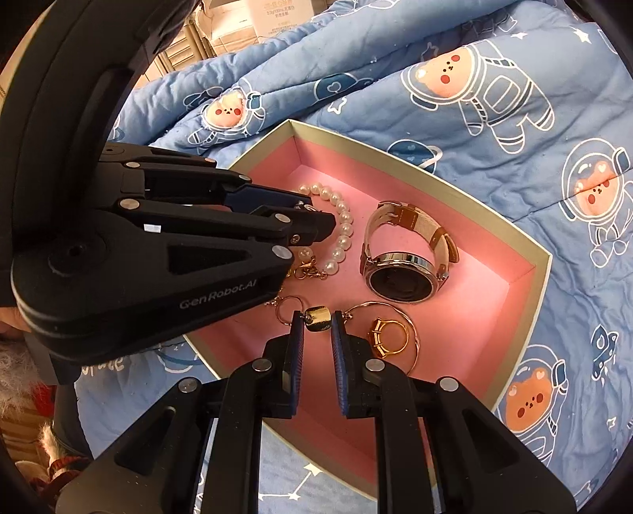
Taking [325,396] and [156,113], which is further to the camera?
[156,113]

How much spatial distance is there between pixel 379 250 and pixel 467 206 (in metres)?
0.064

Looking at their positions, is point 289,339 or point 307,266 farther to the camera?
point 307,266

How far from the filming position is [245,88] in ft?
0.598

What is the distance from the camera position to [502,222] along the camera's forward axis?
102 millimetres

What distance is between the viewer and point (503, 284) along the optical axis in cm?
12.9

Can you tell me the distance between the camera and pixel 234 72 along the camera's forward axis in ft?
0.619

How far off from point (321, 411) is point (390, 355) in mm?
52

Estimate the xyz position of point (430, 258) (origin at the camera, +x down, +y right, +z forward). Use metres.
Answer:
(0.002, 0.075, 0.147)

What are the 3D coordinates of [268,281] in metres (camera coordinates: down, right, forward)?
(0.008, -0.015, 0.077)

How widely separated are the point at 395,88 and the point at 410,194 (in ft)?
0.286

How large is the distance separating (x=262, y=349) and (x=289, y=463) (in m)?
0.077

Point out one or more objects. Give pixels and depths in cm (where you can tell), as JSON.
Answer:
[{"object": "gold tag", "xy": [319, 318], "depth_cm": 12.1}, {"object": "pink-lined box", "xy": [526, 273]}]

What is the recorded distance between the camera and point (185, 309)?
53mm

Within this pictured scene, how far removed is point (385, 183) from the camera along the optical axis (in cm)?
15.2

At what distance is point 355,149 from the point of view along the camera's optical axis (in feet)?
0.472

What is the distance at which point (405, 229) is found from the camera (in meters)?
0.159

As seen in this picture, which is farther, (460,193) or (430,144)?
(430,144)
